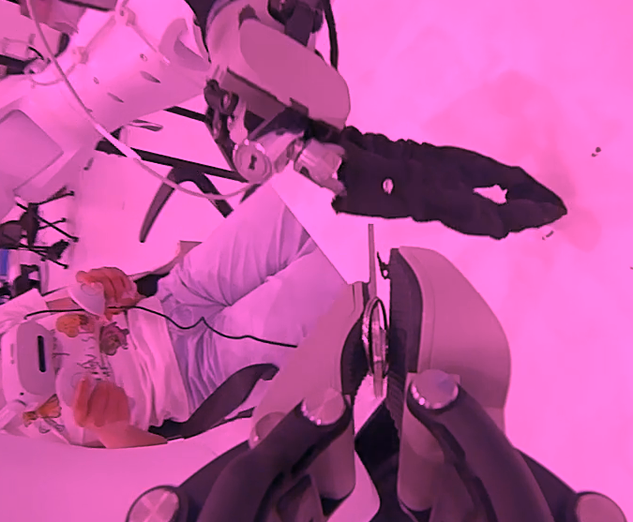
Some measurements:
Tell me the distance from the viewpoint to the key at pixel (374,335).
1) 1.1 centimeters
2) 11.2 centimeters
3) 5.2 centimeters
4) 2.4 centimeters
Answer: 2) 11.2 centimeters
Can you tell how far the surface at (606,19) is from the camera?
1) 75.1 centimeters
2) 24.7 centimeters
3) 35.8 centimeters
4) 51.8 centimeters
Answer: 3) 35.8 centimeters
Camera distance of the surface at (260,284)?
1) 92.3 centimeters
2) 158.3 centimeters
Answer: 1) 92.3 centimeters
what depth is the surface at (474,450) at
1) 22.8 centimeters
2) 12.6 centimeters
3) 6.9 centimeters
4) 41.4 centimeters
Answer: 3) 6.9 centimeters
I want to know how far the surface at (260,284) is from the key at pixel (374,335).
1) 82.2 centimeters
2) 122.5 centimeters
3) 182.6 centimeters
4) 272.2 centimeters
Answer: 1) 82.2 centimeters
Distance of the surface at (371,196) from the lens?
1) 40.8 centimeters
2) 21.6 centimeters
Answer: 2) 21.6 centimeters
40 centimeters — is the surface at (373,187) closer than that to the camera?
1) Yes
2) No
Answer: 1) Yes
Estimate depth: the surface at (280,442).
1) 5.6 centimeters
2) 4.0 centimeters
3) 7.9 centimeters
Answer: 3) 7.9 centimeters
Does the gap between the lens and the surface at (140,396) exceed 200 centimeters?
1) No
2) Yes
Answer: 1) No
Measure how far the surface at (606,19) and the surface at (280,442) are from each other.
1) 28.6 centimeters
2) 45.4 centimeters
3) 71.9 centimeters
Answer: 2) 45.4 centimeters
